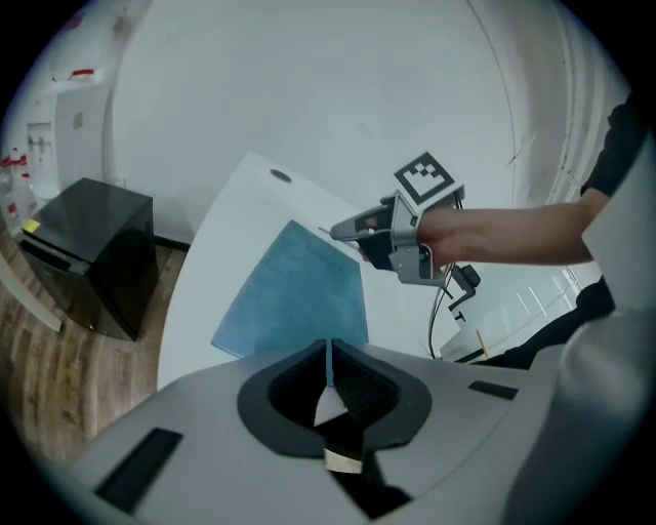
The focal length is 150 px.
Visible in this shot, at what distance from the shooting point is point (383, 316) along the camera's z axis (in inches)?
9.89

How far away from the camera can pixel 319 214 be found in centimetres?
36.7

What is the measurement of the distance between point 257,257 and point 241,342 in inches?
3.84

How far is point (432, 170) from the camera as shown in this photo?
0.136 metres

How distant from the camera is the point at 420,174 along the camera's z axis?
0.472ft

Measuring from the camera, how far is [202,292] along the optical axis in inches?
4.38

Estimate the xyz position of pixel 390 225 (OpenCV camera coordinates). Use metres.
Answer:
(0.082, -0.049, 0.188)

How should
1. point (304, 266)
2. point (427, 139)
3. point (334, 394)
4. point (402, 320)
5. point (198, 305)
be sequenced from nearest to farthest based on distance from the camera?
1. point (198, 305)
2. point (334, 394)
3. point (304, 266)
4. point (402, 320)
5. point (427, 139)

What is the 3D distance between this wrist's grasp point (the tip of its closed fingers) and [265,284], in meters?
0.089

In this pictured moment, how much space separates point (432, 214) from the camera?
5.85 inches

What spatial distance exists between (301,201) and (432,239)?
29.8 centimetres

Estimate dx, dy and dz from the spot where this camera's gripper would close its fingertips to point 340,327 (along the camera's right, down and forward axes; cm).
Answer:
(0.9, 2.5, 6.8)

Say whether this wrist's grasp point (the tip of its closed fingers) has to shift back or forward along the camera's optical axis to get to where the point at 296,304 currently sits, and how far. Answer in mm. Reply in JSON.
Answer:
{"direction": "forward", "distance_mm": 53}

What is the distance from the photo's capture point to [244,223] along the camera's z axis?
19.7cm

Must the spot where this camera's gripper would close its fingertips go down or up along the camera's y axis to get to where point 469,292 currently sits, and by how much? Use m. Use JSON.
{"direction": "down", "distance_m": 0.372}

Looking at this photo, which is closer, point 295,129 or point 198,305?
point 198,305

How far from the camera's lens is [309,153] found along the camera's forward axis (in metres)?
0.607

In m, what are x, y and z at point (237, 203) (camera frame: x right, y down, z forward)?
(-0.138, -0.092, 0.212)

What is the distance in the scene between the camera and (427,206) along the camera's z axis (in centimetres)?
14.4

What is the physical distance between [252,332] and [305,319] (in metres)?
0.057

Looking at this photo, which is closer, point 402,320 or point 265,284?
point 265,284

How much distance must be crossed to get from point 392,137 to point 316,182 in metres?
0.448

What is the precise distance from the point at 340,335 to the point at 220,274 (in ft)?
0.475

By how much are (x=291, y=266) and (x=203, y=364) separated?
13.7 centimetres

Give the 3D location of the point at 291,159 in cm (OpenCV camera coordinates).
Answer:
(-15.5, -46.4, 61.0)

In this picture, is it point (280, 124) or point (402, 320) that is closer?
point (402, 320)

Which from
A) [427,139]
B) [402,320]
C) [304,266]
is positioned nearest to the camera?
[304,266]
